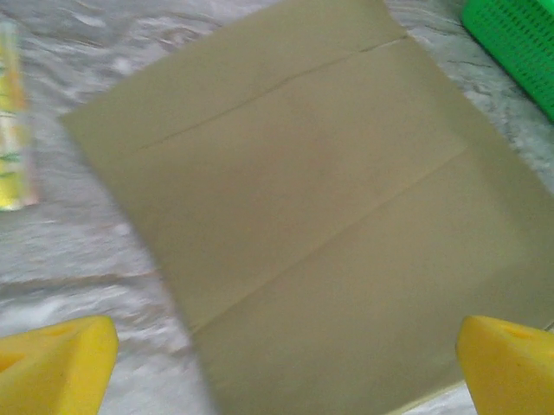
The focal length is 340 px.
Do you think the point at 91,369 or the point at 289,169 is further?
the point at 289,169

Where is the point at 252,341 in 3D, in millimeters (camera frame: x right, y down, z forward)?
(-21, 99, 251)

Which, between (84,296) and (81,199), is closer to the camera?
(84,296)

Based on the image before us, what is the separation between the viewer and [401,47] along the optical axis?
1.384 ft

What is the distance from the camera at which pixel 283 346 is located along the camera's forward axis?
0.834ft

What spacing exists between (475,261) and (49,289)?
35.6 cm

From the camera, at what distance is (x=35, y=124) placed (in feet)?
0.945

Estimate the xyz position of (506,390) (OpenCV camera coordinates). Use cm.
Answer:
(5.0, 4.0, 7.4)

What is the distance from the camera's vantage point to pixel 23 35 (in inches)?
12.72

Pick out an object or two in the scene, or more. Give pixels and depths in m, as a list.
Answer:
- folded yellow-green fruit-print skirt (9, 130): 0.262 m

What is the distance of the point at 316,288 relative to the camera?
0.908ft

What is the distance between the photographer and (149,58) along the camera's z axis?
1.117 ft

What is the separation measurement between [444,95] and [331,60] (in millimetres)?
141

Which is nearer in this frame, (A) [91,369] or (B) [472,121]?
(A) [91,369]

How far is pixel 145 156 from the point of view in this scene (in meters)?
0.296

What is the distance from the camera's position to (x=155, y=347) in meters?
0.238

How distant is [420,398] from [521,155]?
297 millimetres

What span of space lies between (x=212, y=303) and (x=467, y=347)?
7.86 inches
